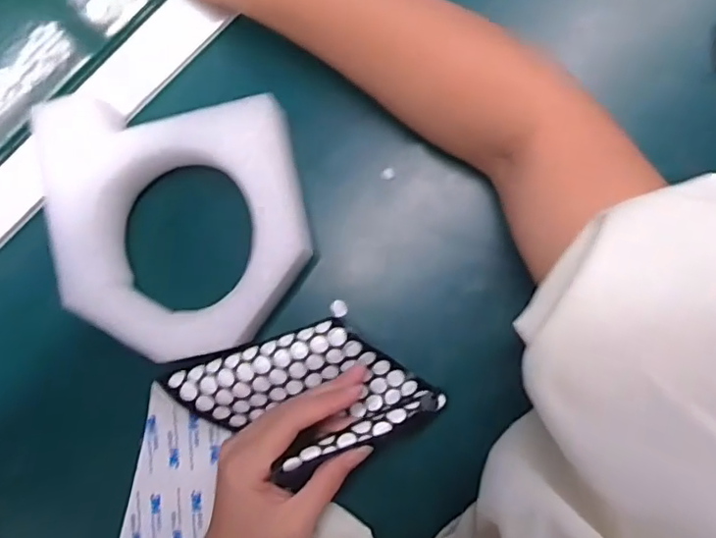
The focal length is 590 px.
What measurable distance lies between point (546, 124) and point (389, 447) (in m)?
0.213

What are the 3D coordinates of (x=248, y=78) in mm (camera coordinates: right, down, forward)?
(-72, -125, 386)

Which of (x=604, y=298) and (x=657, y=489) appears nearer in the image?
(x=657, y=489)

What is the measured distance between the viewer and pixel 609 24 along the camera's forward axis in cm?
40.8

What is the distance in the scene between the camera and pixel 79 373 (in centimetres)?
42.8

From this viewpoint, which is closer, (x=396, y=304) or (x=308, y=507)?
(x=308, y=507)

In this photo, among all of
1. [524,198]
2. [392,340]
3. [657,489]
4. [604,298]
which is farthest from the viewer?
[392,340]

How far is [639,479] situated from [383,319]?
0.654 ft

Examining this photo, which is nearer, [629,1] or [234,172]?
[234,172]

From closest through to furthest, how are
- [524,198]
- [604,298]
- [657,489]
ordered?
1. [657,489]
2. [604,298]
3. [524,198]

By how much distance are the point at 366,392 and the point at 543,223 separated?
0.478ft

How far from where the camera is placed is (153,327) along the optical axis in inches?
13.82

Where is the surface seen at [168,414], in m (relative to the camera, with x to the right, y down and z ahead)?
(-0.121, 0.093, 0.377)

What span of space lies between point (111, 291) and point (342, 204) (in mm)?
150

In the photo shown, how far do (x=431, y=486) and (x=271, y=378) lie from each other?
4.70 inches

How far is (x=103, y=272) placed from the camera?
0.355 m

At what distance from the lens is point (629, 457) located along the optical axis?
202 millimetres

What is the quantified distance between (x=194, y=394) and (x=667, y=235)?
0.264 meters

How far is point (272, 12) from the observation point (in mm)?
331

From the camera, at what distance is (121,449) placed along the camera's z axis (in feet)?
1.455

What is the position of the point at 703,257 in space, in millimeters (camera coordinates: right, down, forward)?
(120, -4, 205)

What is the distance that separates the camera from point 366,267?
37.6cm

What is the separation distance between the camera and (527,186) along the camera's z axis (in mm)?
301
